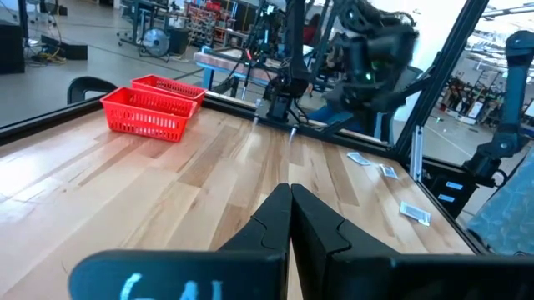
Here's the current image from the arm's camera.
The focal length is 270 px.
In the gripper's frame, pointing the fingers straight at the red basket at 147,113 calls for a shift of 0.230 m to the left and 0.044 m down.
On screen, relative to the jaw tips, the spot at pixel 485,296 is lower.
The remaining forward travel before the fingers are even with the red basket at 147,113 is 0.381 m.
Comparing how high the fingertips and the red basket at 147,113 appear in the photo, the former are lower.
